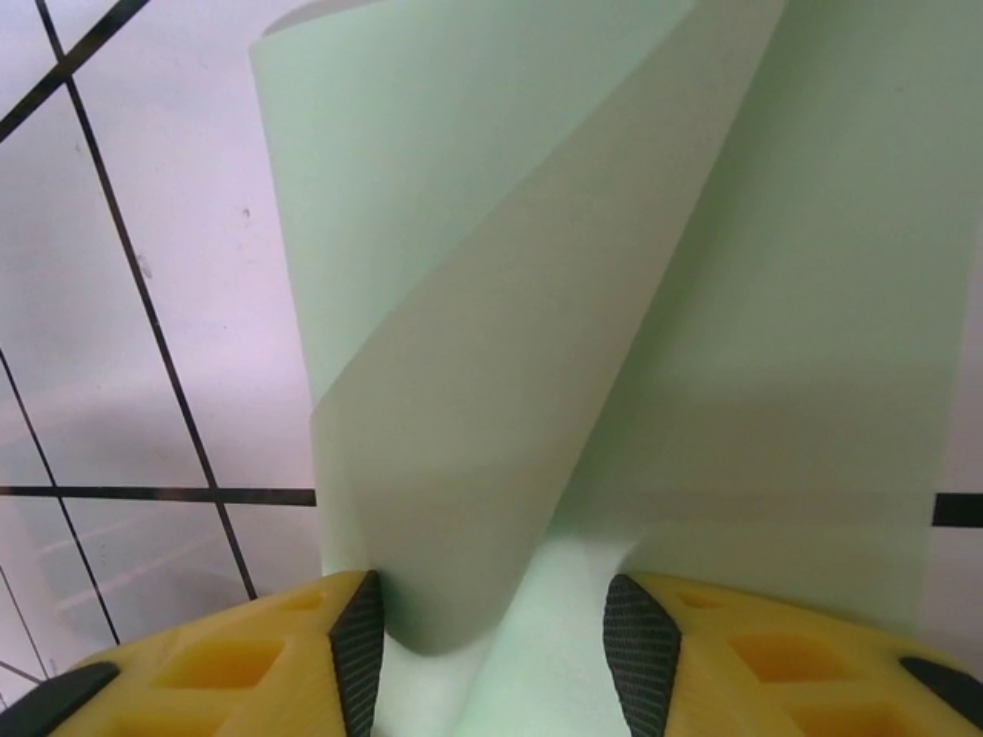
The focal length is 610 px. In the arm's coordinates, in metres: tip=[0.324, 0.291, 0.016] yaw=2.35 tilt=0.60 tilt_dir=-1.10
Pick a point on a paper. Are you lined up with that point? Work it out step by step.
Paper: at (493, 165)
Where the gripper would land, going straight down: (526, 576)
Offset right in the image ≈ -0.005 m
Offset up in the image ≈ 0.064 m
Image right, in the arm's axes = (cos(yaw), sin(yaw)) = (cos(2.35), sin(2.35)) = (-0.703, 0.711)
Image up, in the arm's axes = (-sin(yaw), cos(yaw)) = (-0.711, -0.703)
Move = offset right × image right + offset up × image up = -0.005 × (-0.703, 0.711) + 0.064 × (-0.711, -0.703) = (-0.042, -0.049) m
Target = tip + move = (0.324, 0.291) + (-0.042, -0.049) = (0.282, 0.242) m
Length of the move = √((-0.042)² + (-0.049)²) = 0.065 m
Lined up (within 0.02 m)? 0.065 ≥ 0.02, so no
